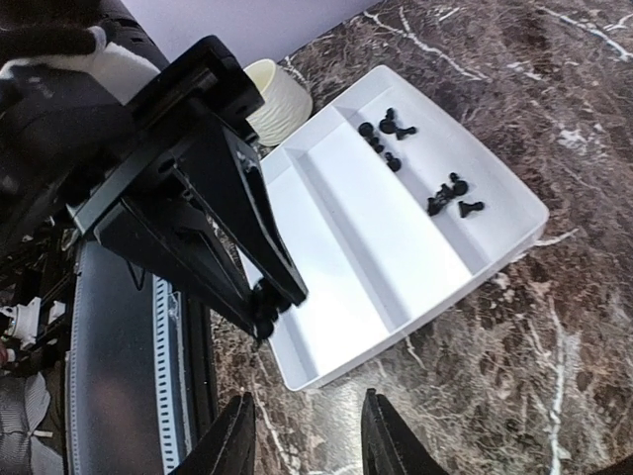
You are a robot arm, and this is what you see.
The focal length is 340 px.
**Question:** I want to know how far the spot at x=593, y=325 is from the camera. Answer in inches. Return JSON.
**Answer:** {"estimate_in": 7.6}

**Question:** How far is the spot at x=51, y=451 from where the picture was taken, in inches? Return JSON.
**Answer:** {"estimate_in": 22.3}

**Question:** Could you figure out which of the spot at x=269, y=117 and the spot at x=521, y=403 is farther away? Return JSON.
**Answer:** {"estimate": "spot at x=269, y=117"}

